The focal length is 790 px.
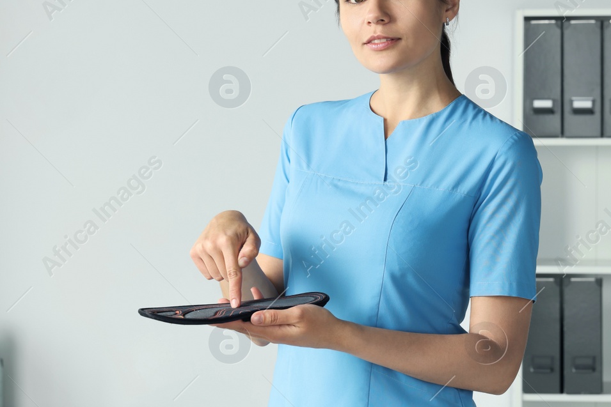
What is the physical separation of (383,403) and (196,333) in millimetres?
1509

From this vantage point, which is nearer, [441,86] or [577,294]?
[441,86]

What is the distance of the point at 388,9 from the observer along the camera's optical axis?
3.29ft

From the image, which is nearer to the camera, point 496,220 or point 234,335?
point 496,220

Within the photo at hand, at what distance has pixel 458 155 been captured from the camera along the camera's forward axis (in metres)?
1.03

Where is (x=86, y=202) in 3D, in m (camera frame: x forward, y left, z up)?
(2.49, 0.68, 0.00)

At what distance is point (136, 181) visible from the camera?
2479 millimetres

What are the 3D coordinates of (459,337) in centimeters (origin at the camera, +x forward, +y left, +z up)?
(94, -19, -16)

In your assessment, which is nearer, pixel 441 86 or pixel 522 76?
pixel 441 86

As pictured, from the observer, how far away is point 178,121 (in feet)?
8.11

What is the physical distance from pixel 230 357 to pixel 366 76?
0.96 metres

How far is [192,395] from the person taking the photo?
2.47 meters

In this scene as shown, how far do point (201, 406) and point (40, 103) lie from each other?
106cm

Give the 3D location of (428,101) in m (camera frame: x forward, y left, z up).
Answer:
(1.09, -0.17, 0.14)

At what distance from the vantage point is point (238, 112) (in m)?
2.46

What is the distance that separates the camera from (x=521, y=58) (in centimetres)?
215

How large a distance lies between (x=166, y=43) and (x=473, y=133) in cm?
162

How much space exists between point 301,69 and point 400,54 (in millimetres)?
1456

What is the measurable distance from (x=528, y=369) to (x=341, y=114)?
130 centimetres

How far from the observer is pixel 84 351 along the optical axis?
2.49 meters

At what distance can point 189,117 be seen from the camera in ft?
8.10
